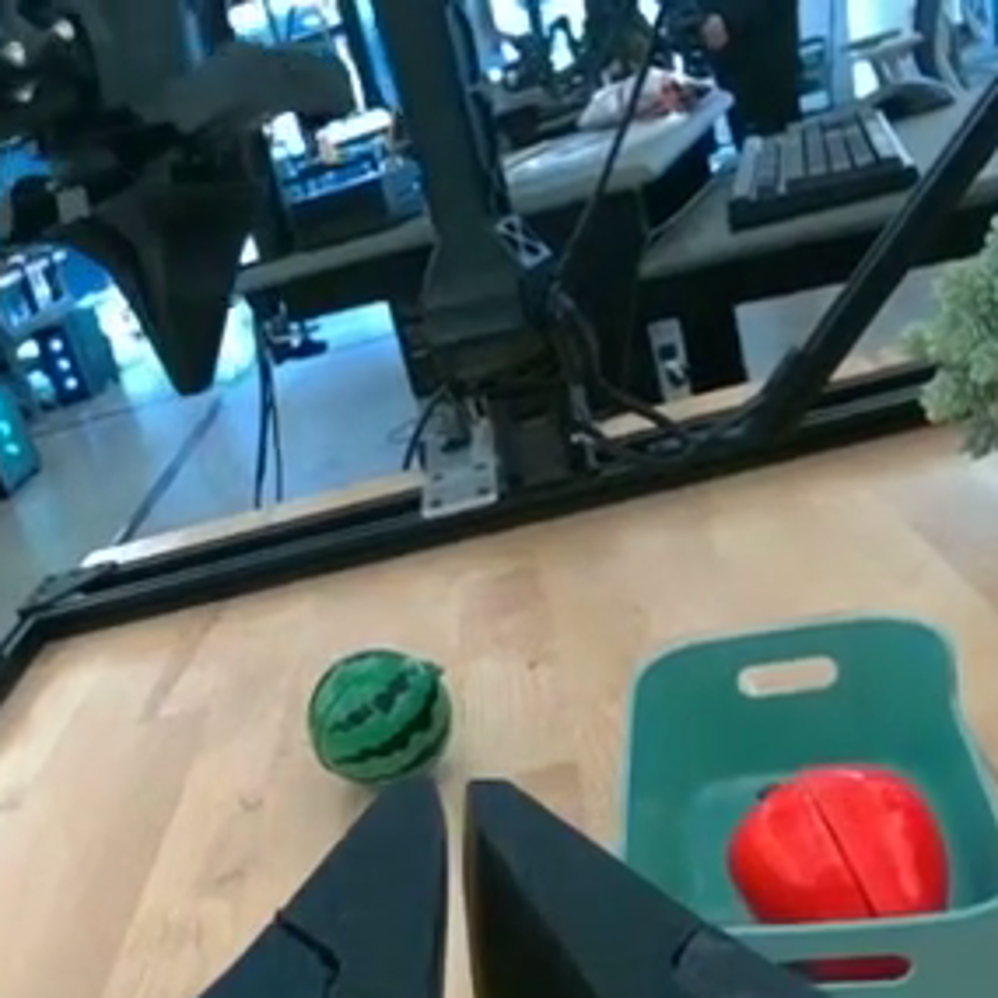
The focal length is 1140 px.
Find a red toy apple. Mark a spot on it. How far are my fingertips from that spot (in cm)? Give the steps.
Where the fingertips would meet: at (460, 840), depth ≈ 11.0 cm
Red toy apple: at (831, 852), depth ≈ 30.9 cm
Ahead = object depth - fingertip depth = 30.9 - 11.0 = 19.9 cm
Right of the fingertips ≈ 12.0 cm
Down from the fingertips ≈ 3.9 cm
Distance = √(ahead² + right² + down²) = √(19.9² + 12.0² + 3.9²) = 23.6 cm
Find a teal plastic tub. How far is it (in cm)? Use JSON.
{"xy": [779, 702], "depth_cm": 41.5}
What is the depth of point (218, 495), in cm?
373.4
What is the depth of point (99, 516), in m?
4.26
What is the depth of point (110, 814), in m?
0.55
